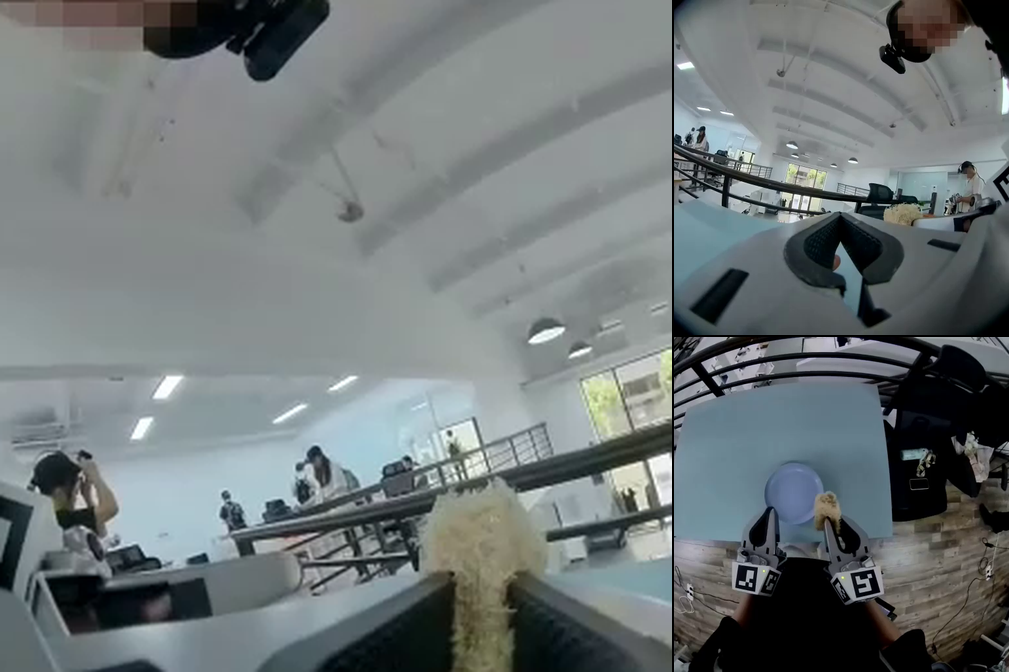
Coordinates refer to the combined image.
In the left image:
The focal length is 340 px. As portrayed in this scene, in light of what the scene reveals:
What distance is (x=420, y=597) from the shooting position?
0.073 meters

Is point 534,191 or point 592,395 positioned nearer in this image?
point 534,191

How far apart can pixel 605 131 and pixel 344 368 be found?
3731mm

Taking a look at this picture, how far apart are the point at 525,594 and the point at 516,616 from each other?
11 millimetres

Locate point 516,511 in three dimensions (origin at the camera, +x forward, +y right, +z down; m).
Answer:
(0.085, 0.054, 0.056)

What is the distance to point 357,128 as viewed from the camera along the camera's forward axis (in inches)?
106.18

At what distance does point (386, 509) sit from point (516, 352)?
5.468 m

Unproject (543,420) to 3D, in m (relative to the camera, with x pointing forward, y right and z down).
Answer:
(5.161, 3.696, 1.486)

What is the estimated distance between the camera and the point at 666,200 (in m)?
2.983

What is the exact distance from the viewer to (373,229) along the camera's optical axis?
13.143 ft

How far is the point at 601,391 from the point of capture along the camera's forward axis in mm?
4747

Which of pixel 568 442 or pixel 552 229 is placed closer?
pixel 552 229

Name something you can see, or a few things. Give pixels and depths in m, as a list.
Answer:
- sponge [480,619]: 0.073 m

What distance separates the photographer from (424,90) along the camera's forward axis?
2.440 meters

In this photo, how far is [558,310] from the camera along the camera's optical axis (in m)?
5.379

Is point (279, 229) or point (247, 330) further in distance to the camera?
point (279, 229)

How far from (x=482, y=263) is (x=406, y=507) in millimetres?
4112

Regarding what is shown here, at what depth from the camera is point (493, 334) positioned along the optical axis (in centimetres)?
593.0
